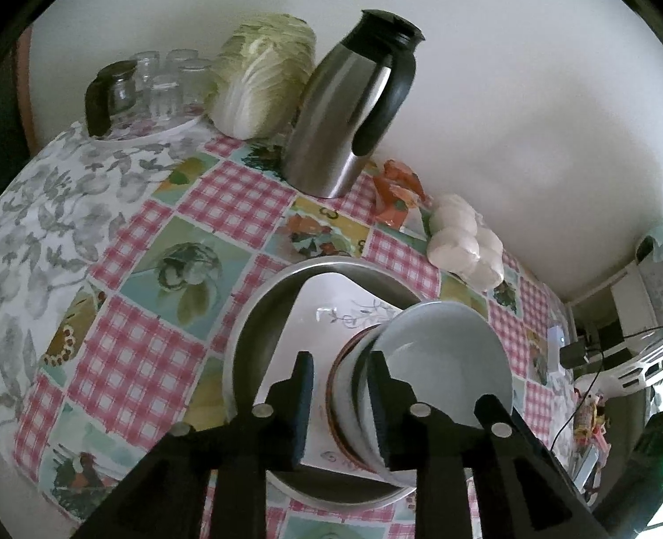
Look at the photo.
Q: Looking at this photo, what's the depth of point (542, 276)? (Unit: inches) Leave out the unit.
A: 23.2
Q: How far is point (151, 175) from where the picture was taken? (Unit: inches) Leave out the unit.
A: 11.9
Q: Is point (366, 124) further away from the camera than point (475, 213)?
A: Nope
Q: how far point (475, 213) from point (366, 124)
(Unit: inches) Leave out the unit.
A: 10.9
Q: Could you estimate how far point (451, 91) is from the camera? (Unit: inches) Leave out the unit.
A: 14.5
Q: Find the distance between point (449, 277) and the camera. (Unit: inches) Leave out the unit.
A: 16.1
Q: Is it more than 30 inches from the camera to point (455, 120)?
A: Nope
